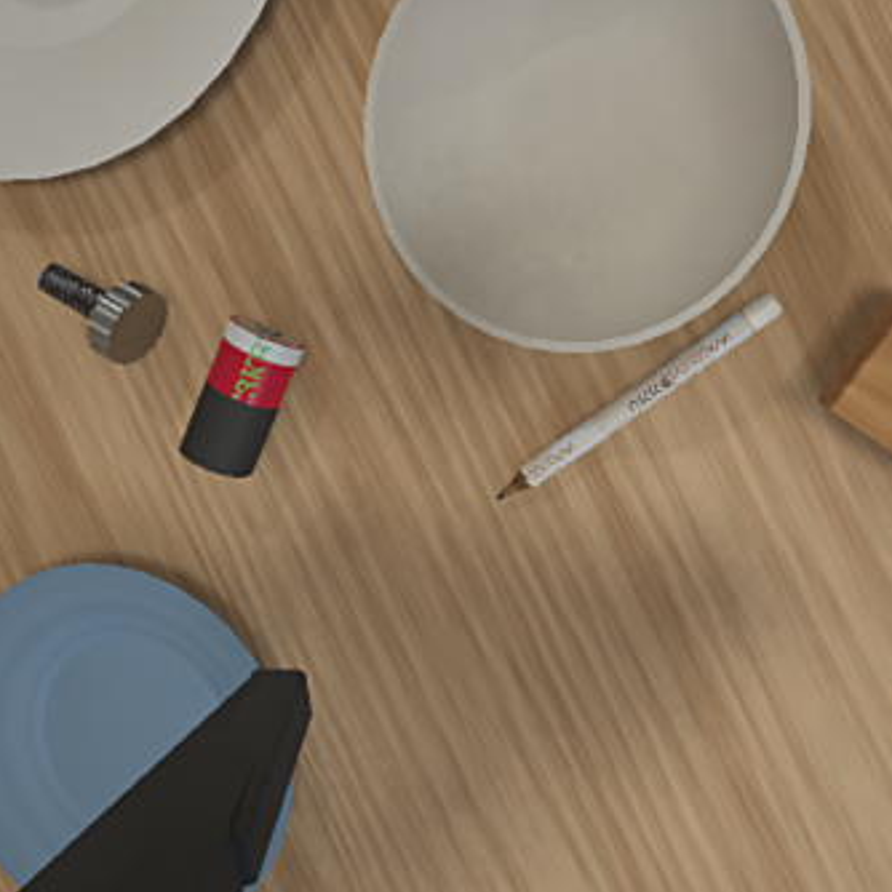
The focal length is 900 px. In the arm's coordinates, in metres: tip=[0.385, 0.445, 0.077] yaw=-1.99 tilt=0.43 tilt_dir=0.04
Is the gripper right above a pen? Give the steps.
Pen: pixel (644, 393)
Spot straight below the gripper: (670, 527)
Offset right in the picture ≈ -0.009 m
Offset up in the picture ≈ 0.045 m
Picture right, in the arm's axes = (cos(yaw), sin(yaw)) = (cos(-1.99), sin(-1.99)) = (-0.407, -0.913)
Picture up, in the arm's axes = (-sin(yaw), cos(yaw)) = (0.913, -0.407)
Move = offset right × picture right + offset up × picture up = -0.009 × (-0.407, -0.913) + 0.045 × (0.913, -0.407) = (0.045, -0.010) m
New position = tip + move = (0.385, 0.445) + (0.045, -0.010) = (0.430, 0.435) m
Distance to move = √(0.045² + (-0.010)²) = 0.046 m
Lined up (within 0.02 m)? 0.046 ≥ 0.02, so no
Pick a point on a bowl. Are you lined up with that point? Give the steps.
Bowl: pixel (586, 116)
Spot straight below the gripper: (670, 527)
Offset right in the picture ≈ -0.031 m
Offset up in the picture ≈ 0.132 m
Picture right, in the arm's axes = (cos(yaw), sin(yaw)) = (cos(-1.99), sin(-1.99)) = (-0.407, -0.913)
Picture up, in the arm's axes = (-sin(yaw), cos(yaw)) = (0.913, -0.407)
Move = offset right × picture right + offset up × picture up = -0.031 × (-0.407, -0.913) + 0.132 × (0.913, -0.407) = (0.133, -0.025) m
New position = tip + move = (0.385, 0.445) + (0.133, -0.025) = (0.518, 0.420) m
Distance to move = √(0.133² + (-0.025)²) = 0.135 m
Lined up (within 0.02 m)? 0.135 ≥ 0.02, so no
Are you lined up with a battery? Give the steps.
Battery: pixel (241, 396)
Spot straight below the gripper: (670, 527)
Offset right in the picture ≈ -0.142 m
Offset up in the picture ≈ 0.041 m
Picture right, in the arm's axes = (cos(yaw), sin(yaw)) = (cos(-1.99), sin(-1.99)) = (-0.407, -0.913)
Picture up, in the arm's axes = (-sin(yaw), cos(yaw)) = (0.913, -0.407)
Move = offset right × picture right + offset up × picture up = -0.142 × (-0.407, -0.913) + 0.041 × (0.913, -0.407) = (0.095, 0.113) m
New position = tip + move = (0.385, 0.445) + (0.095, 0.113) = (0.480, 0.558) m
Distance to move = √(0.095² + 0.113²) = 0.148 m
Lined up (within 0.02 m)? 0.148 ≥ 0.02, so no
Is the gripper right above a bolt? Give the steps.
Bolt: pixel (113, 313)
Spot straight below the gripper: (670, 527)
Offset right in the picture ≈ -0.186 m
Offset up in the picture ≈ 0.067 m
Picture right, in the arm's axes = (cos(yaw), sin(yaw)) = (cos(-1.99), sin(-1.99)) = (-0.407, -0.913)
Picture up, in the arm's axes = (-sin(yaw), cos(yaw)) = (0.913, -0.407)
Move = offset right × picture right + offset up × picture up = -0.186 × (-0.407, -0.913) + 0.067 × (0.913, -0.407) = (0.137, 0.143) m
New position = tip + move = (0.385, 0.445) + (0.137, 0.143) = (0.522, 0.588) m
Distance to move = √(0.137² + 0.143²) = 0.198 m
Lined up (within 0.02 m)? 0.198 ≥ 0.02, so no
